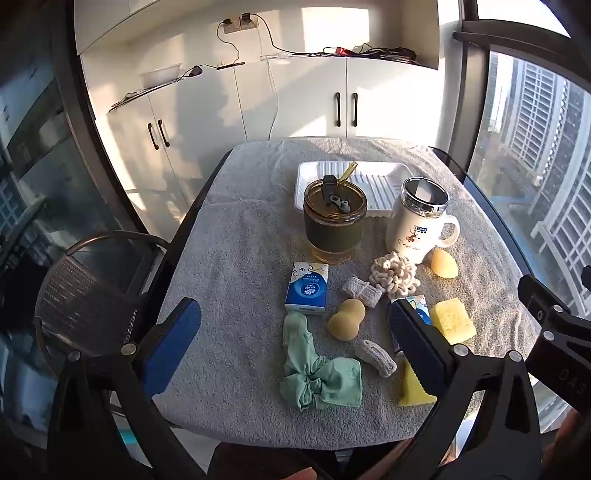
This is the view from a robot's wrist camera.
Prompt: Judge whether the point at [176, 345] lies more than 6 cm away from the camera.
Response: yes

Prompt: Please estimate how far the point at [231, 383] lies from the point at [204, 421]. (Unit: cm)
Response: 6.9

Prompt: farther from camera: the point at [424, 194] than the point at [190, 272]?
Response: no

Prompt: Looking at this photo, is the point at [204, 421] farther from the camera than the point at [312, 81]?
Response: no

